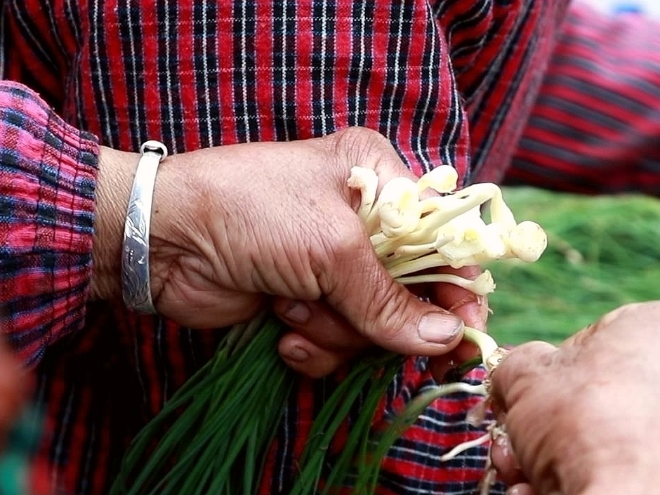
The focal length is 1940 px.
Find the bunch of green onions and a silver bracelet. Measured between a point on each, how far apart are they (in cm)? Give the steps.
Bunch of green onions: pixel (243, 425), depth ≈ 76.1 cm
Silver bracelet: pixel (140, 231), depth ≈ 72.3 cm
Difference in the image plane ≈ 8.1 cm
Depth difference = 76.1 - 72.3 = 3.8 cm
Distance = √(difference in the image plane² + depth difference²) = √(8.1² + 3.8²) = 8.9 cm
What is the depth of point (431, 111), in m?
0.774
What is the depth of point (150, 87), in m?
0.747
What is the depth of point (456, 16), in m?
0.772
